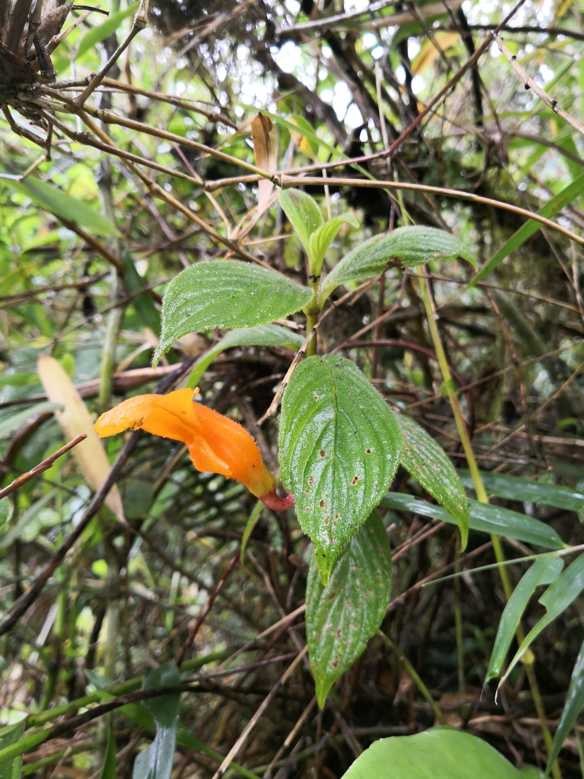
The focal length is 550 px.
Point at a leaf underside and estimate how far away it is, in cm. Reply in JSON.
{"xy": [348, 604], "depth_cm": 20.3}
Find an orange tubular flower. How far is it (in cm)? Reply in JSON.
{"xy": [199, 439], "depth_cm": 21.1}
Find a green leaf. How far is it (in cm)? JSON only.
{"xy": [335, 452], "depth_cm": 17.2}
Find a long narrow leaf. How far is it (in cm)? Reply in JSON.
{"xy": [484, 520], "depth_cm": 23.8}
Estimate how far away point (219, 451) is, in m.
0.21
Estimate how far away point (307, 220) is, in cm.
23.2
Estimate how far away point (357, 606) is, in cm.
20.2
